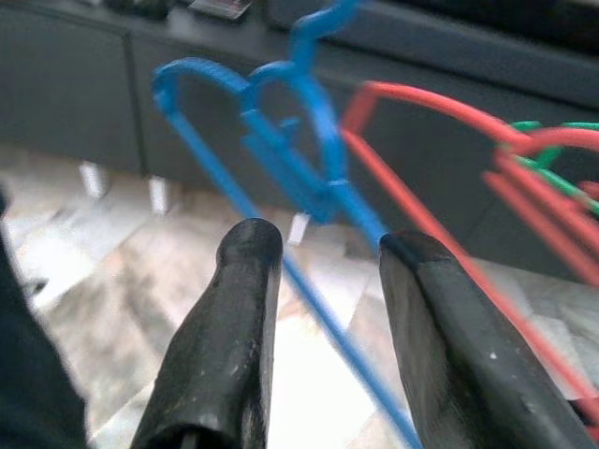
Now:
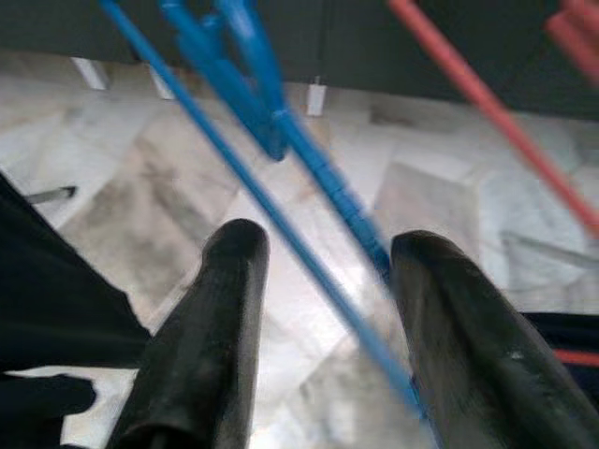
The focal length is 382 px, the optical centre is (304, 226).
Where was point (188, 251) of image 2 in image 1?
[150, 362]
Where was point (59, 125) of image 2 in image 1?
[46, 224]
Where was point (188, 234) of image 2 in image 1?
[153, 344]
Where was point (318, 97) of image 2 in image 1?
[300, 227]
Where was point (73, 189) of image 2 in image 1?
[43, 284]
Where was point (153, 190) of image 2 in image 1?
[125, 295]
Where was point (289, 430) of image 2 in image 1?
out of view
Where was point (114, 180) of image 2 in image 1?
[88, 280]
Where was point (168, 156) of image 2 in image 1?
[149, 264]
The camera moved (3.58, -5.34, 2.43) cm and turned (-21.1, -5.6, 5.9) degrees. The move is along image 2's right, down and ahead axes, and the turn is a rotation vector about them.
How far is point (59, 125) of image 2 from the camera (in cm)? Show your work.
Match in image 1: (46, 224)
Lens distortion: small
Corrected for the turn = (46, 224) rotated by (21.1, 5.6, -5.9) degrees = (78, 107)
Shift in x = 78 - 59 = 19 px
Pixels from centre = 78 - 304 = -226 px
Depth = (focal length * move right - pixels from centre * move ahead) / shift = (382 * 3.58 - (-226) * 2.43) / 19 = (1367.56 - (-549.18)) / 19 = 1916.74 / 19 = 100.9 cm
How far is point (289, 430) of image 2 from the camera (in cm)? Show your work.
Match in image 1: out of view, so can't triangulate
Depth: about 75.0 cm
